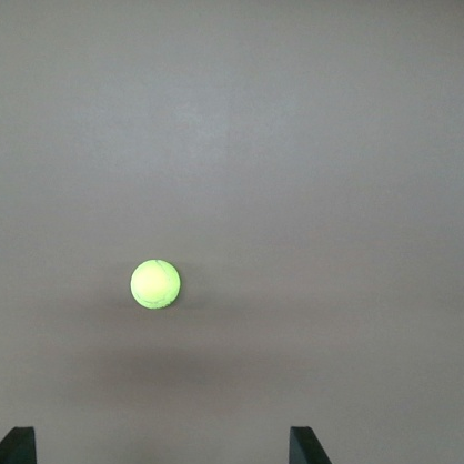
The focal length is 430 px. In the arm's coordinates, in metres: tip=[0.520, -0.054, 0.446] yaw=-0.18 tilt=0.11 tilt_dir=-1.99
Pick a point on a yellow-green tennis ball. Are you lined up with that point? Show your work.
Yellow-green tennis ball: pixel (154, 280)
Where the gripper would land: (192, 253)
Gap right in the image ≈ -0.047 m
Gap up in the image ≈ -0.026 m
Image right, in the arm's axes = (cos(yaw), sin(yaw)) = (cos(-0.18), sin(-0.18)) = (0.984, -0.179)
Image up, in the arm's axes = (-sin(yaw), cos(yaw)) = (0.179, 0.984)
Move = gap right * image right + gap up * image up = -0.047 * (0.984, -0.179) + (-0.026) * (0.179, 0.984) = (-0.051, -0.017) m
Goal = tip + move = (0.520, -0.054) + (-0.051, -0.017) = (0.469, -0.071) m
Distance to move = sqrt((-0.051)^2 + (-0.017)^2) = 0.054 m
Lined up (within 0.02 m)? 0.054 >= 0.02, so no
